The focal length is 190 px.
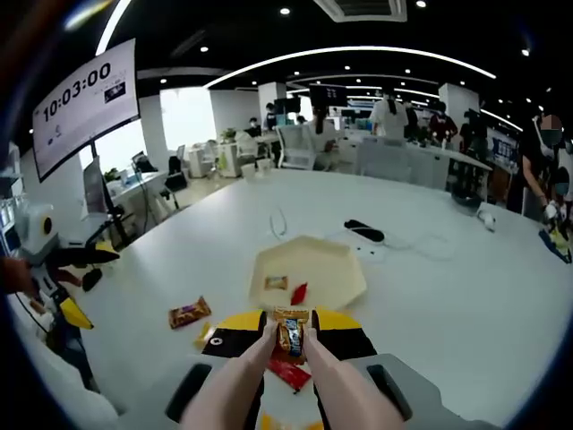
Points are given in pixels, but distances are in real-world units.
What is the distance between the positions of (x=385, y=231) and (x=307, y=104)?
6513 mm

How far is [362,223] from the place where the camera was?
489 mm

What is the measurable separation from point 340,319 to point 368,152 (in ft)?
3.25

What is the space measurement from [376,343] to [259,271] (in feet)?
0.81

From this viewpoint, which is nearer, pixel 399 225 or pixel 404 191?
pixel 399 225

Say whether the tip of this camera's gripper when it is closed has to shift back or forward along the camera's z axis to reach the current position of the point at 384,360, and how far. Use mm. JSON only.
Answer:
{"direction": "back", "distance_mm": 78}

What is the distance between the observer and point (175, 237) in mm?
527

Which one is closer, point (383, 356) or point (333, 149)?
point (383, 356)

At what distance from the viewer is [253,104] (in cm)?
585.4

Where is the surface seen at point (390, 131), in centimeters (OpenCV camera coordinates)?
(124.3, -112.2, 191.2)

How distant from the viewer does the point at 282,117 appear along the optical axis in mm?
3619

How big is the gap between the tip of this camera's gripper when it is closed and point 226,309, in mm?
239

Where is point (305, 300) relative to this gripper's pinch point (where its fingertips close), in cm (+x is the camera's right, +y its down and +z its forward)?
(1.6, 8.1, 18.0)

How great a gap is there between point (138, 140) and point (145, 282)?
4809 millimetres

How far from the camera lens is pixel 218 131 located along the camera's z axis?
5.11 m

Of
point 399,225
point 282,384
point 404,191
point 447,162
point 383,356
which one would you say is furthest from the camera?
point 447,162

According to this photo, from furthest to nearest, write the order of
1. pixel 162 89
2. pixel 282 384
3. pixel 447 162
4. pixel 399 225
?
pixel 162 89 → pixel 447 162 → pixel 399 225 → pixel 282 384

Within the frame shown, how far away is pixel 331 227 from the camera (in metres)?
0.51

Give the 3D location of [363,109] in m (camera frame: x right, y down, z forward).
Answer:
(2.363, -3.642, 5.046)

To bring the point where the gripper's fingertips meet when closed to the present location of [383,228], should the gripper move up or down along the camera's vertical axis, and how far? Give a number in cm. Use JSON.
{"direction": "up", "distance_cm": 3.6}

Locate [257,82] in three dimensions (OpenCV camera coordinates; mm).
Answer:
(-1146, -4858, 5248)

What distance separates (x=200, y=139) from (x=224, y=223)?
5.34 m

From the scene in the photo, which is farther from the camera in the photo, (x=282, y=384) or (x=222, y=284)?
(x=222, y=284)

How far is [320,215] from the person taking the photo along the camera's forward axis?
57.8 cm

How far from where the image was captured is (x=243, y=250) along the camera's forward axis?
45.3 cm

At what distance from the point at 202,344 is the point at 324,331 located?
254 millimetres

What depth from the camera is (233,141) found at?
3.70 meters
